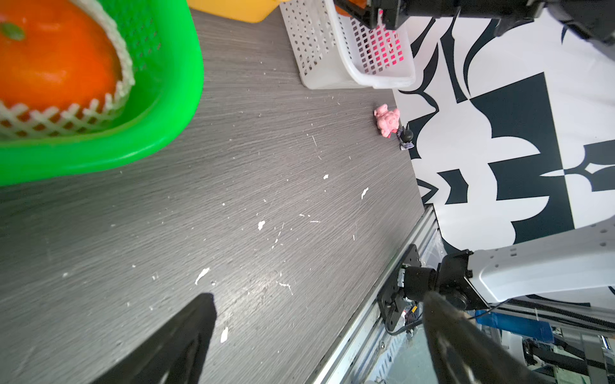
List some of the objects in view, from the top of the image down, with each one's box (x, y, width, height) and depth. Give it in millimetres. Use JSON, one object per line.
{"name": "green plastic basket", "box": [0, 0, 204, 185], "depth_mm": 129}
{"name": "white plastic basket", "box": [280, 0, 135, 89], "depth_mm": 264}
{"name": "pink toy", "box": [374, 104, 26, 34], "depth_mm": 482}

